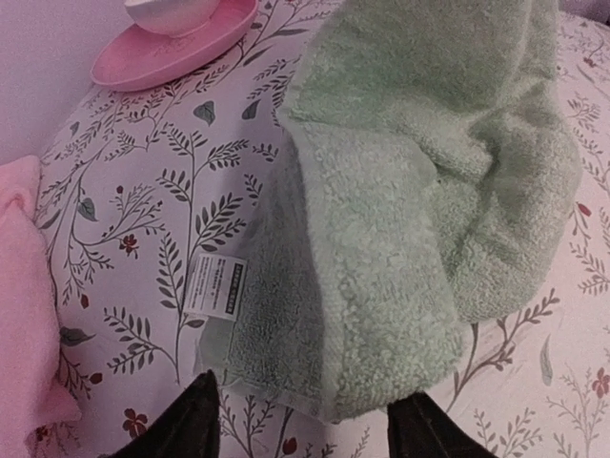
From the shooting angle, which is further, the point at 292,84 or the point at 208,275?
the point at 208,275

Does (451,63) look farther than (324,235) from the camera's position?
Yes

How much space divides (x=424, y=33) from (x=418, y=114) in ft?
0.148

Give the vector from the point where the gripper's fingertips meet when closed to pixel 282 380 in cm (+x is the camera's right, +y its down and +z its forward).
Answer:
(-0.9, 1.6, 3.6)

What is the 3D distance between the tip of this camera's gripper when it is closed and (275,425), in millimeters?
48

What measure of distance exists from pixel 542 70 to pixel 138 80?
31.1cm

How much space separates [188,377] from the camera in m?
0.139

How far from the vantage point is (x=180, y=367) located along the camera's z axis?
14.2 centimetres

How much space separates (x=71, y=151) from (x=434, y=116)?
0.307 metres

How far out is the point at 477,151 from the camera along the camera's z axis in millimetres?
154

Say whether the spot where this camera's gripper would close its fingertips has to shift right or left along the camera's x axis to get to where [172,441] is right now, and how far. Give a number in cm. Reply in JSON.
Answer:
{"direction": "left", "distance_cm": 2.9}

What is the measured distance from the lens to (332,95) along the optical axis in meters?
0.137

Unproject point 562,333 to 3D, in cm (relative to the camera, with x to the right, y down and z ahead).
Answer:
(12.8, 5.3, 11.8)

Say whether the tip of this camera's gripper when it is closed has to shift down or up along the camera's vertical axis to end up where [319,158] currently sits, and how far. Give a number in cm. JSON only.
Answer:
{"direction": "up", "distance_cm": 7.3}

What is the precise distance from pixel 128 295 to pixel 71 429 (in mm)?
92

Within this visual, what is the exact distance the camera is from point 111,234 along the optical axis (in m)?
0.191

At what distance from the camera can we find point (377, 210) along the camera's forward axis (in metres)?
0.097

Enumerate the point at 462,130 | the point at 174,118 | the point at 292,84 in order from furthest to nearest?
1. the point at 174,118
2. the point at 462,130
3. the point at 292,84

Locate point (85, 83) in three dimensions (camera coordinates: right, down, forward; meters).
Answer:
(-0.275, -0.178, 0.322)

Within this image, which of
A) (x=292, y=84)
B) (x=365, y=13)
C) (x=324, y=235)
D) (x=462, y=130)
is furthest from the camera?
(x=462, y=130)

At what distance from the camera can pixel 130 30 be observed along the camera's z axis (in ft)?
1.044

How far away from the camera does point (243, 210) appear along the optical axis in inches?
7.19

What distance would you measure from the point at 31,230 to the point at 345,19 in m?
0.260

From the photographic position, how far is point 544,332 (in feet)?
0.397

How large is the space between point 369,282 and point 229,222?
114 millimetres

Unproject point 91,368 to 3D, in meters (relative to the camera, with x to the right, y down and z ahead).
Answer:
(-0.120, 0.082, 0.146)

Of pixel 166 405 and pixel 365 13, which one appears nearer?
pixel 365 13
